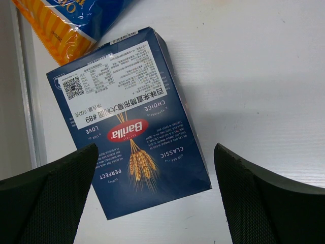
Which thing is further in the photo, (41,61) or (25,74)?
(25,74)

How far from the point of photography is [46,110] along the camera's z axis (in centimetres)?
32.0

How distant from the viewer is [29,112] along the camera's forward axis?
343 millimetres

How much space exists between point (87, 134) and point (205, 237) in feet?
0.799

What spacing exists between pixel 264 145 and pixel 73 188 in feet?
0.872

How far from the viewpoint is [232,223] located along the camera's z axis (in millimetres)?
104

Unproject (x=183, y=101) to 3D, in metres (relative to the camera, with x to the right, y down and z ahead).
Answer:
(0.024, -0.026, 0.233)

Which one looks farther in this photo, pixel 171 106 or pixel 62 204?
pixel 171 106

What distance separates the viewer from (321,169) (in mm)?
283

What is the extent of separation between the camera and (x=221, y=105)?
0.288m

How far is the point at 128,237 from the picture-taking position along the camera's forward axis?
1.084 feet

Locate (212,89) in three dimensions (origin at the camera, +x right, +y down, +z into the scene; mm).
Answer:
(72, -49, 287)

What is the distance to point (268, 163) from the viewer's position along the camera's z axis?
0.290 meters

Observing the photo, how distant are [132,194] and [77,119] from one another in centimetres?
11.0

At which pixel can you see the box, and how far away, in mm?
(127, 128), 229 mm

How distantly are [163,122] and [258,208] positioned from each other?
0.159 metres

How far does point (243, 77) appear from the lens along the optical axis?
280 millimetres

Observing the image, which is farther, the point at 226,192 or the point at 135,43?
the point at 135,43
